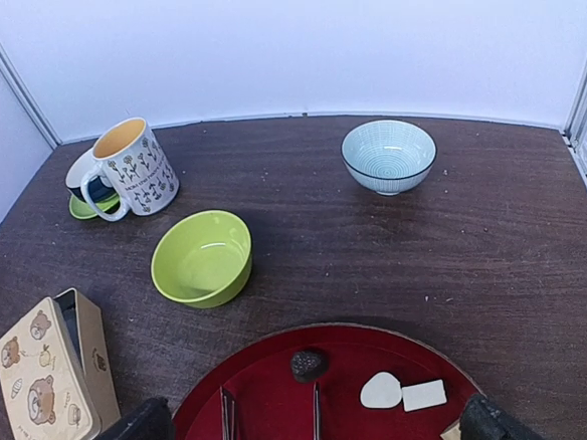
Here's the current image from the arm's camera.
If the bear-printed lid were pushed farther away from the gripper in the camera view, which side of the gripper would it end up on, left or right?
left

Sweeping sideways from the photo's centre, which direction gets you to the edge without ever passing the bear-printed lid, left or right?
right

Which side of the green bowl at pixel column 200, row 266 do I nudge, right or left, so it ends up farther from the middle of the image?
right

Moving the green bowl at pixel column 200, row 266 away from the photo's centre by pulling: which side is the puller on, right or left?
left

